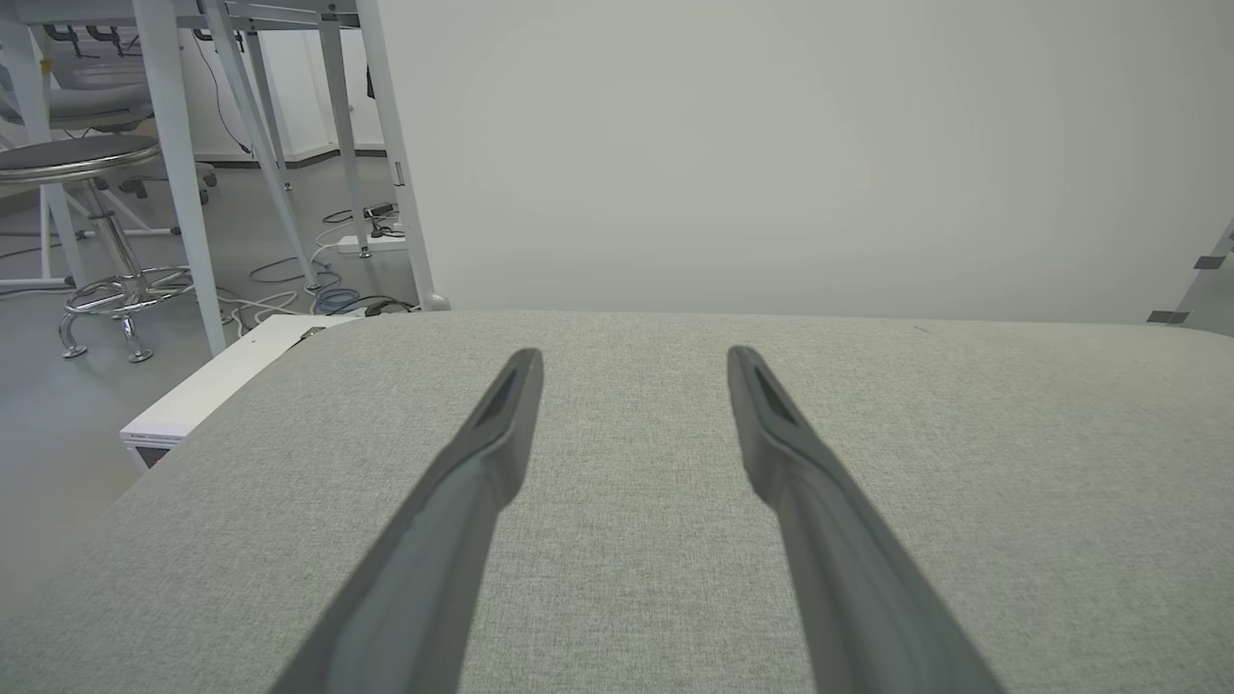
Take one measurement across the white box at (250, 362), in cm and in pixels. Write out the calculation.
Real size ≈ 35.0 cm
Edge pixels: (129, 447), (319, 315)
Size in the image = √((319 - 129)² + (447 - 315)²) = 231 px
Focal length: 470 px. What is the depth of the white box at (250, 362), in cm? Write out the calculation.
Distance from the camera = focal length × real size / size in the image = 470 × 35.0 / 231 = 71.2 cm
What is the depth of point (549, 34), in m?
0.568
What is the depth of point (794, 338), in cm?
44.5
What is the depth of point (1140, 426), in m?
0.335
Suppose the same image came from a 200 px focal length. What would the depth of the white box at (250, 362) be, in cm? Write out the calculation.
Distance from the camera = focal length × real size / size in the image = 200 × 35.0 / 231 = 30.3 cm
